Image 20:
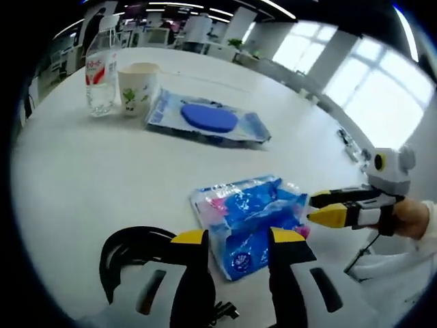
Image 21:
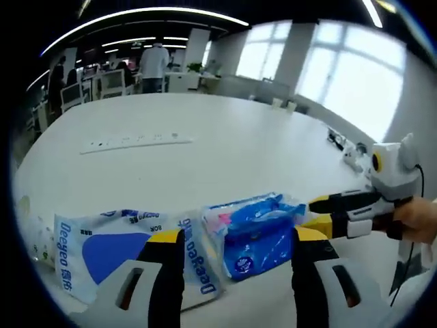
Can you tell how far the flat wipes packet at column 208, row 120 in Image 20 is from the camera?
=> approximately 23.7 cm
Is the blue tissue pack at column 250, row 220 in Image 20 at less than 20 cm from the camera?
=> yep
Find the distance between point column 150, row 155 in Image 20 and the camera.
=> approximately 16.4 cm
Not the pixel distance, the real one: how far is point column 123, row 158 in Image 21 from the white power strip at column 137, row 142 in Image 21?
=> approximately 6.2 cm
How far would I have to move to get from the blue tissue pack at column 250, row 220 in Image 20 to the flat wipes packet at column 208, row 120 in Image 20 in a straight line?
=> approximately 17.8 cm
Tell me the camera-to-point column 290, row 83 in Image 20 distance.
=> approximately 183.1 cm
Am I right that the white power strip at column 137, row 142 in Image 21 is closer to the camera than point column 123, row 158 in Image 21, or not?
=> nope
